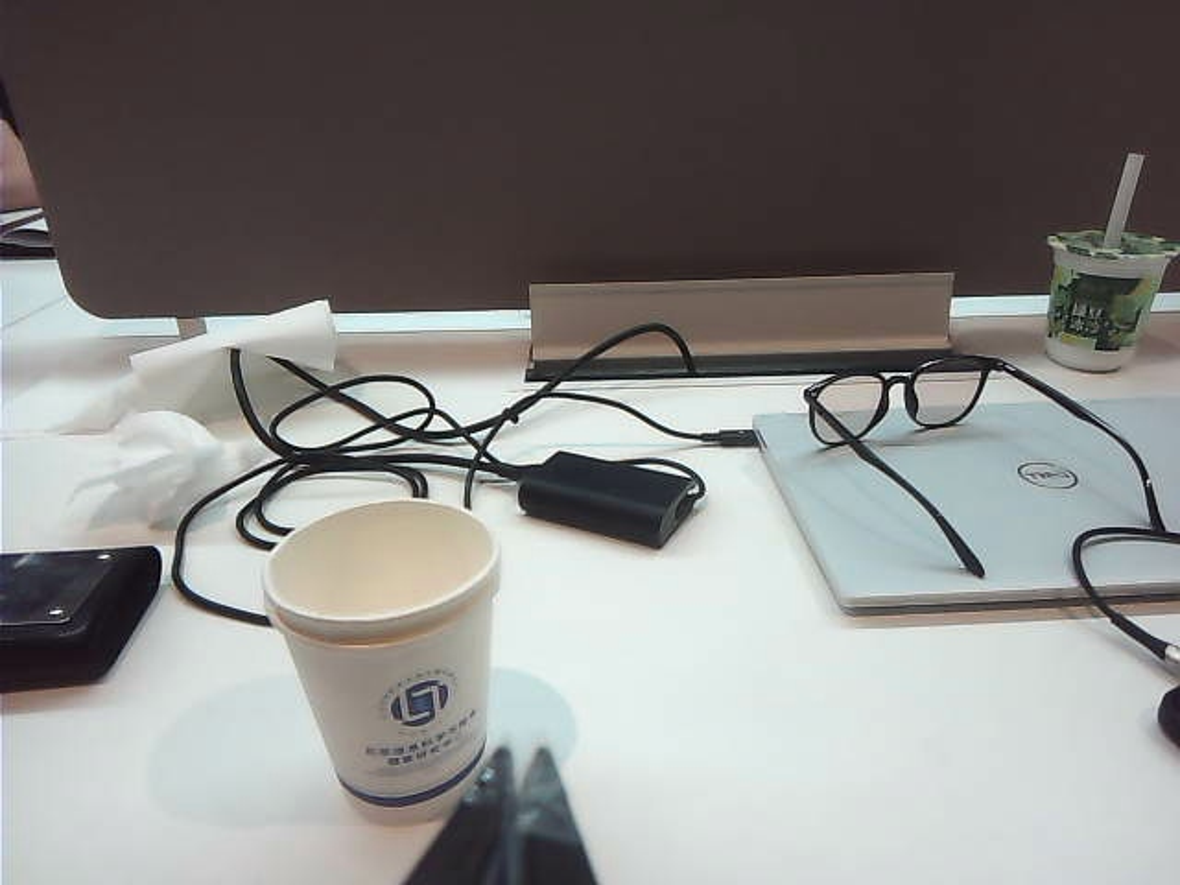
Would the claim 'the paper cup sits to the left of the power brick located at [607, 498] from the camera's view' be accurate?
[1] yes
[2] no
[1]
If you stuck a marker halfway between the paper cup and the power brick located at [607, 498], which side of the marker would the paper cup be on, right or left?
[1] right
[2] left
[2]
Dragging both straight at the camera, does the power brick located at [607, 498] reach it before the paper cup?
[1] no
[2] yes
[1]
If a background remover erased everything farther away than the nearer of the power brick located at [607, 498] and the paper cup, would the power brick located at [607, 498] survive?
[1] yes
[2] no
[2]
